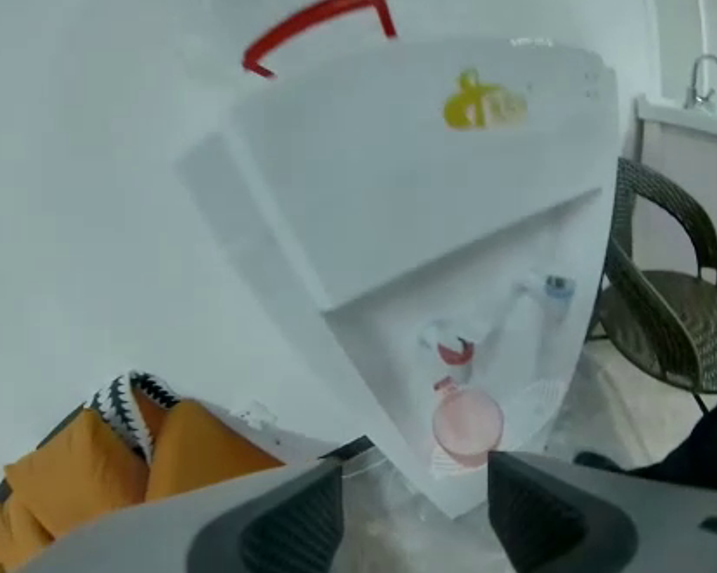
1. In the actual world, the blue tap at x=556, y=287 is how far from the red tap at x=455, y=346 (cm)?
About 10.6 centimeters.
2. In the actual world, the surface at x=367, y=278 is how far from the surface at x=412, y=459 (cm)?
About 23.8 centimeters.
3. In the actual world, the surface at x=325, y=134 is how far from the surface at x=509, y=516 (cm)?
About 16.3 centimeters.
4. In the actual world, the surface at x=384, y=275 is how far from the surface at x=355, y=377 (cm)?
About 7.7 centimeters.
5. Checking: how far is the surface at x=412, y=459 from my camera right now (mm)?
Approximately 256 millimeters.
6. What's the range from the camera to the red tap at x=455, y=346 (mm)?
About 168 millimeters from the camera.
